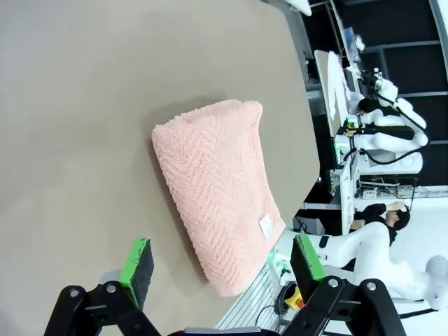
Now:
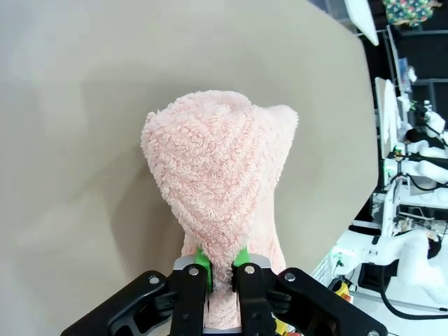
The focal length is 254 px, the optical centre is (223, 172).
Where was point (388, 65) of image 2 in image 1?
[334, 36]
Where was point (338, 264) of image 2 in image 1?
[284, 271]
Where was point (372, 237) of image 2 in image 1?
[319, 239]
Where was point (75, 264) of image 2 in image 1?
out of view
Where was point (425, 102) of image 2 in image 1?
[375, 70]
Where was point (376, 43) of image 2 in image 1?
[308, 13]
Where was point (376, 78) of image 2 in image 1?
[316, 51]
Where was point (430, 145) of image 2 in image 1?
[385, 114]
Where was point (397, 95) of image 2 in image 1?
[345, 66]
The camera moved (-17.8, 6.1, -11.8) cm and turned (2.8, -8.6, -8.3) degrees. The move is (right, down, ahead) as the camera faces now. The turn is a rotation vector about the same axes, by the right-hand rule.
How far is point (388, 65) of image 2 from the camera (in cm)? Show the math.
In image 1: (334, 36)
Lens distortion: too large to triangulate
Depth ≈ 328.7 cm
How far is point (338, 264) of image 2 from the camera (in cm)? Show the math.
In image 1: (284, 271)
Lens distortion: too large to triangulate
Depth ≈ 90.5 cm
